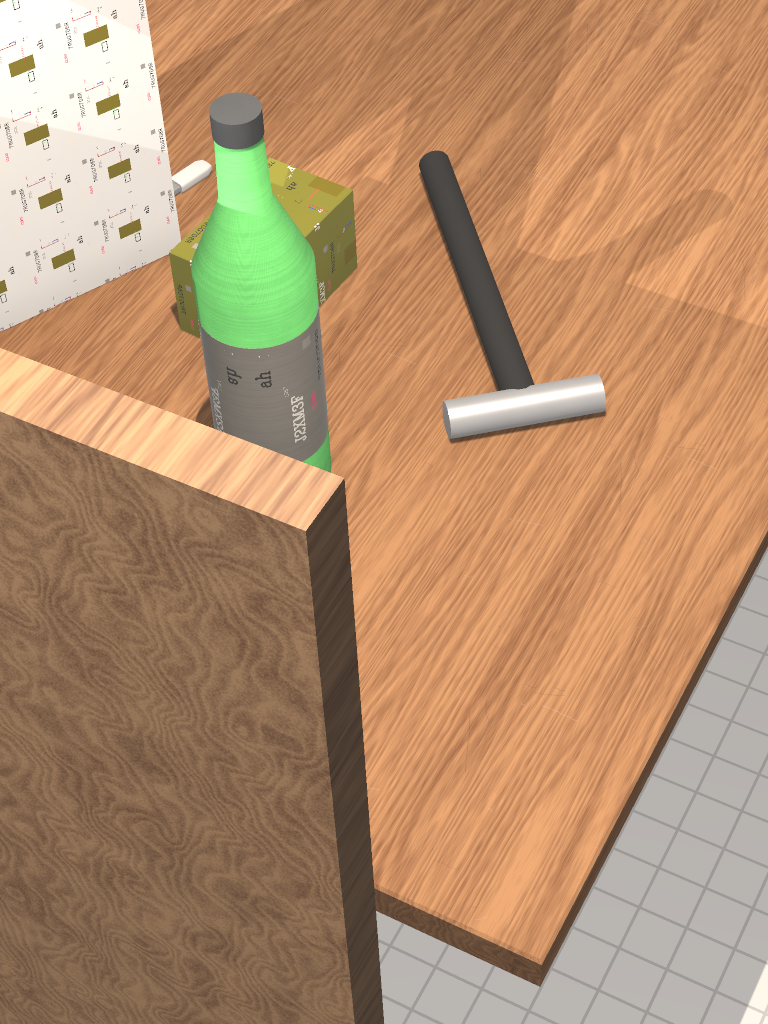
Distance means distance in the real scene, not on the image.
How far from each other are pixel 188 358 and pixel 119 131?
0.552ft

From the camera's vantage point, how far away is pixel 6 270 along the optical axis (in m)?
1.338

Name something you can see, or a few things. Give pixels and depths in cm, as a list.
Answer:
- hammer (496,330): 132.0 cm
- plug (190,176): 147.1 cm

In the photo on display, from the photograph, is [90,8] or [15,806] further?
[90,8]

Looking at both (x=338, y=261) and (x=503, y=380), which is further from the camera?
(x=338, y=261)

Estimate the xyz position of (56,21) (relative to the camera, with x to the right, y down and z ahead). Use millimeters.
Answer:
(-217, -326, 1230)

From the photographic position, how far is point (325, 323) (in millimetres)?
1367

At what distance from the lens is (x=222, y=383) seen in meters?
1.170

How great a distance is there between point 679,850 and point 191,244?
3.049ft

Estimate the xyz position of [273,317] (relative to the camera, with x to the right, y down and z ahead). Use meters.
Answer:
(-0.067, -0.117, 1.119)

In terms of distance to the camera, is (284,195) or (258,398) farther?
(284,195)

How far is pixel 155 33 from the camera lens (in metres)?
1.618

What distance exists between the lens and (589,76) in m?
1.556

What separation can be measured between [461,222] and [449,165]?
0.074 meters

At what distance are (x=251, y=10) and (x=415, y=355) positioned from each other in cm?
46.3

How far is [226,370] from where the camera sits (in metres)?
1.158

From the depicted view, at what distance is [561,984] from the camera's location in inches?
72.08

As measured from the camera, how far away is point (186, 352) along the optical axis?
53.22 inches
